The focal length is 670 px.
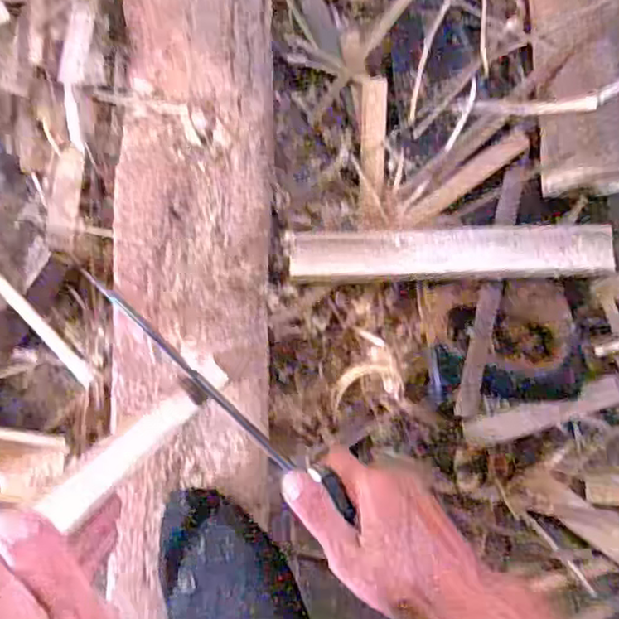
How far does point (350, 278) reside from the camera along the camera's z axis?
520 millimetres

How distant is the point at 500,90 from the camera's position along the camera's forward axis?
0.519 metres

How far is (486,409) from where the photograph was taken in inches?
20.59

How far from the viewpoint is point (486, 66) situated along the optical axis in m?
0.520

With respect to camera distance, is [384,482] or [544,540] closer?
[384,482]

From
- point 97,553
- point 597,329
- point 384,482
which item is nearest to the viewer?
point 97,553

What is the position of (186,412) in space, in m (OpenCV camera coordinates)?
(-0.078, 0.065, 0.425)

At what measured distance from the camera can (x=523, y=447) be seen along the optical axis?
0.532m

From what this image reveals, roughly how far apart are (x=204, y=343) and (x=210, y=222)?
0.093 metres

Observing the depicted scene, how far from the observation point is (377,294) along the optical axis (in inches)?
20.73

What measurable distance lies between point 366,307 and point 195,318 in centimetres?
13.4

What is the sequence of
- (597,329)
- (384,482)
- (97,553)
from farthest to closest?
(597,329) > (384,482) > (97,553)

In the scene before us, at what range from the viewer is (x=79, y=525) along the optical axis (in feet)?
0.994

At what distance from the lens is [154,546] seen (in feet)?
1.648

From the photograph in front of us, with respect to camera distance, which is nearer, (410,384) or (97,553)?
(97,553)

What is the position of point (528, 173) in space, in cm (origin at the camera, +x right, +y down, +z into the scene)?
(16.7, -10.4, 50.9)

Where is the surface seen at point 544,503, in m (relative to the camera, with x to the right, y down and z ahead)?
(0.187, 0.154, 0.536)

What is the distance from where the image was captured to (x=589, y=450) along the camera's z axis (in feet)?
1.743

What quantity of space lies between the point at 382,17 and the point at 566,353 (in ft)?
0.999

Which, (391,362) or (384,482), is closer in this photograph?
(384,482)

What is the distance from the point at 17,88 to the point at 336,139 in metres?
0.261

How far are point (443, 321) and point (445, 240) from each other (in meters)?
0.062

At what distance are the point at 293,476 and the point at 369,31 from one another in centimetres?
35.6
